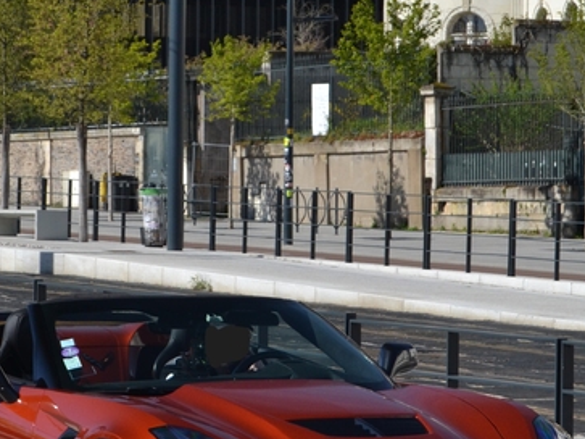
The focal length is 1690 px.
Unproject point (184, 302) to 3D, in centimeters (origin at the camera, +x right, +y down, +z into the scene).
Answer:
(-45, 34, 700)

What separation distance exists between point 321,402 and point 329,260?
24.6 meters

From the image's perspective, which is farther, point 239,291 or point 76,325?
point 239,291

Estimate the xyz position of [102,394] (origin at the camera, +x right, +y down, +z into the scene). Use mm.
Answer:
(-731, 672, 6462)

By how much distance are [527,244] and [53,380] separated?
1189 inches

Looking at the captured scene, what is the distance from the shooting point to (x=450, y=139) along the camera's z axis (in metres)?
43.2

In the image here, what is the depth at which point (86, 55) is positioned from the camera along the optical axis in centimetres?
3991

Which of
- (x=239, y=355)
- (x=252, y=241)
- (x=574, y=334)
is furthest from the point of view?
(x=252, y=241)

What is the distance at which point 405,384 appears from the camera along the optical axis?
7.03m

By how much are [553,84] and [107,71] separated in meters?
10.3

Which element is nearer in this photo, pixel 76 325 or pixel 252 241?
pixel 76 325

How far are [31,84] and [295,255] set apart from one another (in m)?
15.5

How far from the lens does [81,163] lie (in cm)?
3851

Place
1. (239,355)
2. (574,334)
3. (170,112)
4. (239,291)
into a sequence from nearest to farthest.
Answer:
(239,355), (574,334), (239,291), (170,112)

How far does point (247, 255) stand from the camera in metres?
31.1

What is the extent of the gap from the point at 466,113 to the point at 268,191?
29.0 feet

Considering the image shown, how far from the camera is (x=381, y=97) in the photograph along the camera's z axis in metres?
43.4

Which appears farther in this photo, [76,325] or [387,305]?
[387,305]

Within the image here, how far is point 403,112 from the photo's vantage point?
44793 millimetres

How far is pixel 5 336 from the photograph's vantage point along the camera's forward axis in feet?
23.6

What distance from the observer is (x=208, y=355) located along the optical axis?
6.80m

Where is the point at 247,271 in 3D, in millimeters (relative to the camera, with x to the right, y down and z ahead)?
(-729, 847, 27277)

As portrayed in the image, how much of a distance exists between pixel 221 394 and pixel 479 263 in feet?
84.6
